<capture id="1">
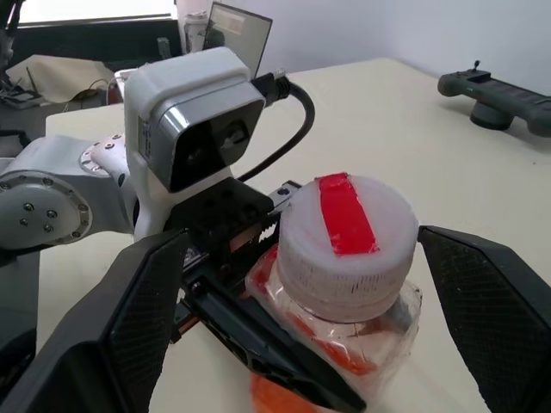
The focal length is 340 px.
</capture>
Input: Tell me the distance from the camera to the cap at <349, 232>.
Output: 0.096 m from the camera.
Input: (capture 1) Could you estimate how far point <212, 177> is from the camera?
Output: About 0.166 m.
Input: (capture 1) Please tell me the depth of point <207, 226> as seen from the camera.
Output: Roughly 0.150 m.
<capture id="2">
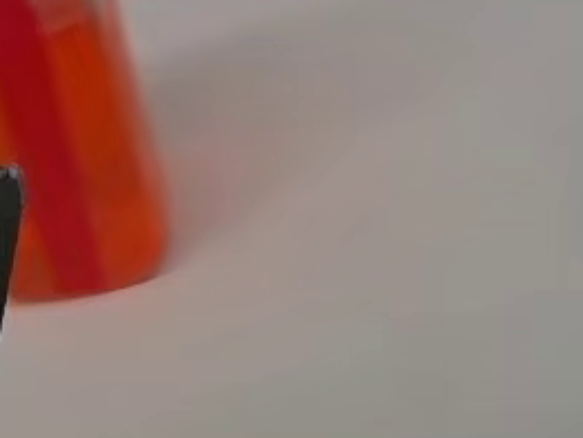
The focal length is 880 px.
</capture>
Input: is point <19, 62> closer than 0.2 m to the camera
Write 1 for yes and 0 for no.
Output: 1
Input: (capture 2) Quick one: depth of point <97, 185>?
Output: Its depth is about 0.191 m.
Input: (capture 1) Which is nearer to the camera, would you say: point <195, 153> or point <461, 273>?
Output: The nearer one is point <461, 273>.
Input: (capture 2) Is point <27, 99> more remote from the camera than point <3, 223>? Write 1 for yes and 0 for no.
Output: 1
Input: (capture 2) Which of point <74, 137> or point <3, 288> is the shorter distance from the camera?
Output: Point <3, 288> is closest.
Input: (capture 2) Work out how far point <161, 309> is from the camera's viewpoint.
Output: Depth: 0.199 m.
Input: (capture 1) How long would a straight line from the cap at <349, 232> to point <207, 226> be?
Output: approx 0.073 m
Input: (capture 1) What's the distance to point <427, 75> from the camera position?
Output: 0.752 m or so.
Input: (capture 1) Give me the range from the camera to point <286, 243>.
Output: Estimated at 0.103 m.
